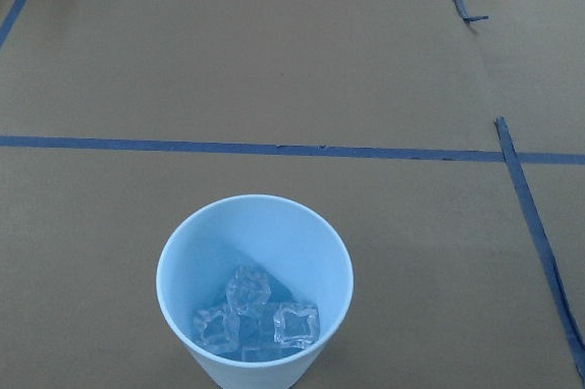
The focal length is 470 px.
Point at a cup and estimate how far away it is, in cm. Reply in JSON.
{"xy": [270, 233], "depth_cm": 22.3}
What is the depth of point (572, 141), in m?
0.35
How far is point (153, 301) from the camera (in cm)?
27.0
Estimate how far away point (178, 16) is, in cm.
41.9
